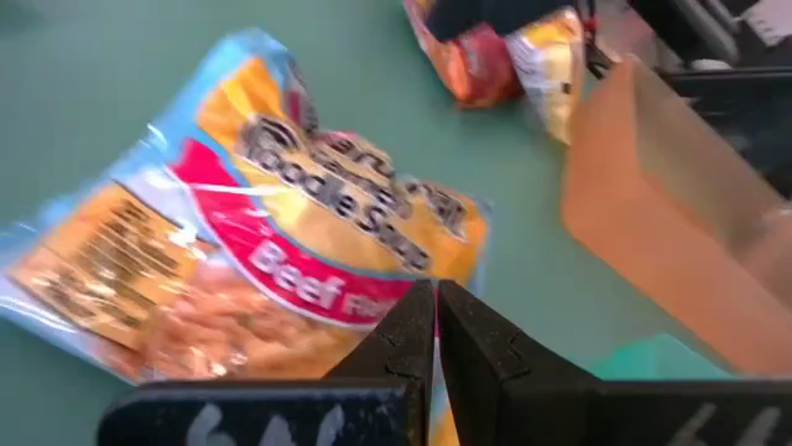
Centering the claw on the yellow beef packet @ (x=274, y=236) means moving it 1.9 inches to the left and 0.5 inches up.
